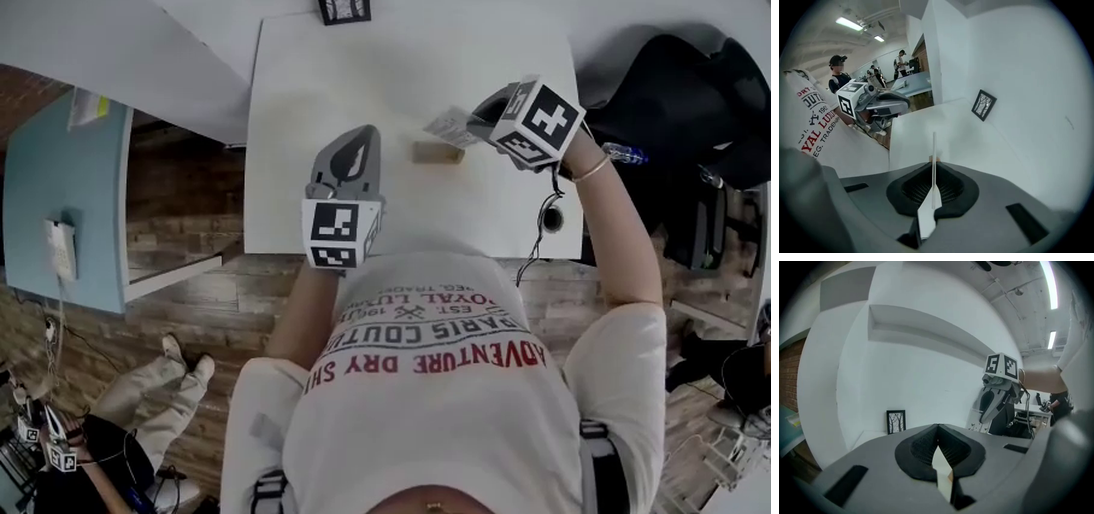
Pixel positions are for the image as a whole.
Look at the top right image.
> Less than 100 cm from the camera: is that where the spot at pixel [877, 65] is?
no
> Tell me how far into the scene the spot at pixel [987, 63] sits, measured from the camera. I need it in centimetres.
roughly 26.6 cm
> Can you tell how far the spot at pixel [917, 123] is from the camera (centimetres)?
roughly 46.3 cm
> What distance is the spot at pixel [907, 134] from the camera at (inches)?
roughly 16.3 in
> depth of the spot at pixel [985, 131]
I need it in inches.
roughly 14.4 in
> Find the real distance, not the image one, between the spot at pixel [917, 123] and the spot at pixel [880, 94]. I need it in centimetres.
roughly 30.2 cm
